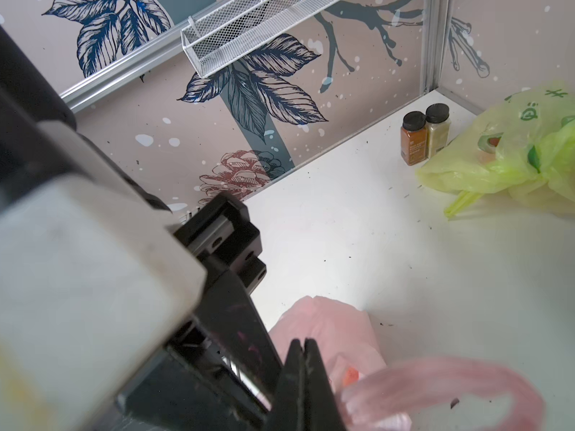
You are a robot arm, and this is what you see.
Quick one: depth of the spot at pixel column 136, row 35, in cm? Around 45.6 cm.
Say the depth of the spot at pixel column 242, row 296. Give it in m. Around 0.105 m.
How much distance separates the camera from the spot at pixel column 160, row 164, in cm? Around 63.6 cm.
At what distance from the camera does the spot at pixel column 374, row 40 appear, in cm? Around 57.8 cm.
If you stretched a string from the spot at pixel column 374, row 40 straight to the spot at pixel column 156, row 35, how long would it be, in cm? Around 47.9 cm.
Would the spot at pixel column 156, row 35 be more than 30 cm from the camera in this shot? Yes.
